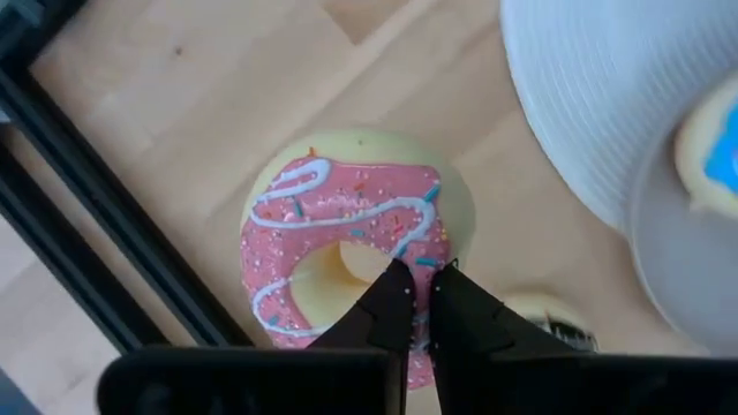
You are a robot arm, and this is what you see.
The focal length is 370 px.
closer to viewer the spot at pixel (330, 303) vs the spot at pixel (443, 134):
The spot at pixel (330, 303)
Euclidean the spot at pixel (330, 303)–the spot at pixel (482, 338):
2 inches
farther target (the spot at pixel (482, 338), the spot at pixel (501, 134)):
The spot at pixel (501, 134)
